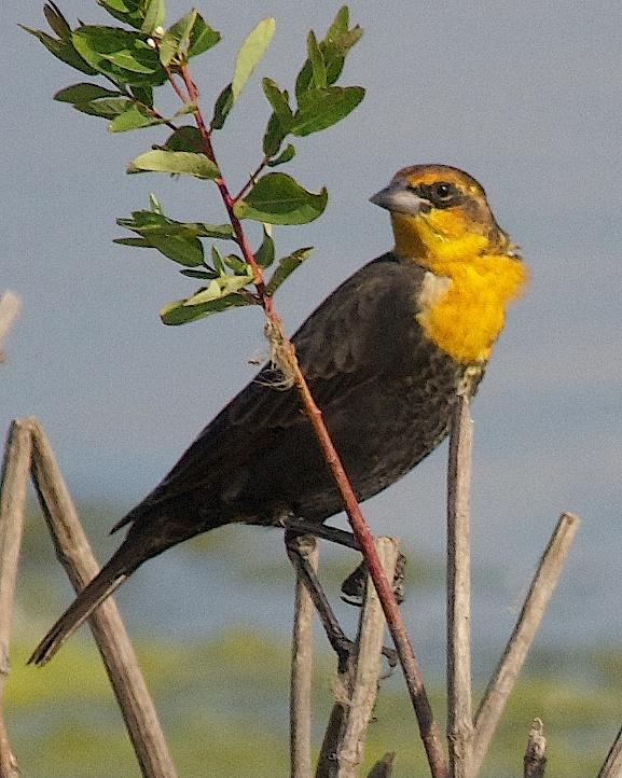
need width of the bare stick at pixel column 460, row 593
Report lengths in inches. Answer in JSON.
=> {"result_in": 0.3}
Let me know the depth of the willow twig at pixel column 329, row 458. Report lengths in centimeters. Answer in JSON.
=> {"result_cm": 75.7}
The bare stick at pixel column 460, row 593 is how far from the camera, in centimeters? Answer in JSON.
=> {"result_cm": 83.5}
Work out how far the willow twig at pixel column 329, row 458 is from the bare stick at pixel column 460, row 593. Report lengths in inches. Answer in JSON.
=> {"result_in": 4.1}
